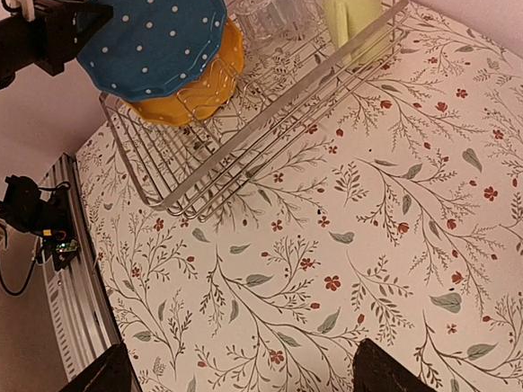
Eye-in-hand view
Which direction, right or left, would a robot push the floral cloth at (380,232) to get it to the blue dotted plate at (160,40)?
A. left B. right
A
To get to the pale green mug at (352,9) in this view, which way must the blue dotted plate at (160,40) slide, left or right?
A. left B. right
B
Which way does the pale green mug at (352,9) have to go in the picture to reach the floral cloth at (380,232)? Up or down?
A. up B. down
B
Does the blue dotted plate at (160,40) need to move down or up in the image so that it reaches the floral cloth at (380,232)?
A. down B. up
A
